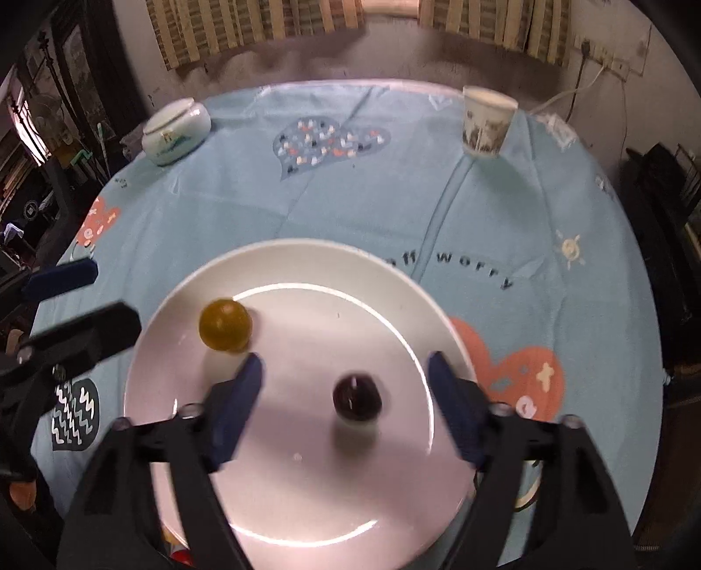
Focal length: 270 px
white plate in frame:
Yep.
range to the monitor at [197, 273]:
Monitor not visible.
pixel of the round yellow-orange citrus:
[224, 325]
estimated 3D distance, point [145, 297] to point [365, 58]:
97.6 cm.
